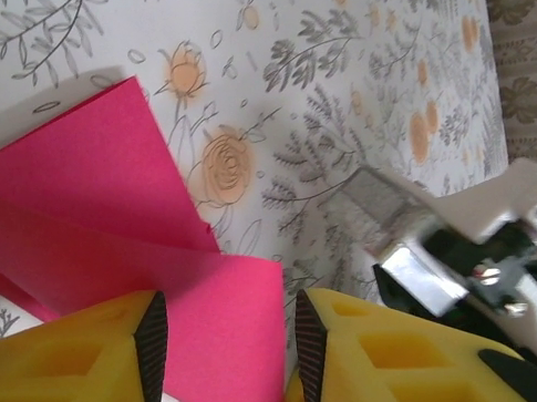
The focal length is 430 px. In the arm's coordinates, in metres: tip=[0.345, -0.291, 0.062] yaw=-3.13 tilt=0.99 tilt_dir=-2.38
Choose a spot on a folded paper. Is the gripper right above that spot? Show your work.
Folded paper: at (85, 183)
Going straight down, the gripper lands at: (120, 288)
Offset right in the image ≈ -0.010 m
Offset up in the image ≈ 0.030 m
Image right, in the arm's axes = (cos(yaw), sin(yaw)) = (cos(-3.13), sin(-3.13)) = (-1.000, -0.012)
Image up, in the arm's axes = (-sin(yaw), cos(yaw)) = (0.012, -1.000)
Move = offset right × image right + offset up × image up = -0.010 × (-1.000, -0.012) + 0.030 × (0.012, -1.000) = (0.010, -0.030) m
Goal = tip + move = (0.345, -0.291) + (0.010, -0.030) = (0.355, -0.321) m
Distance to move = √(0.010² + (-0.030)²) = 0.032 m
Lined up (within 0.02 m)? 0.032 ≥ 0.02, so no
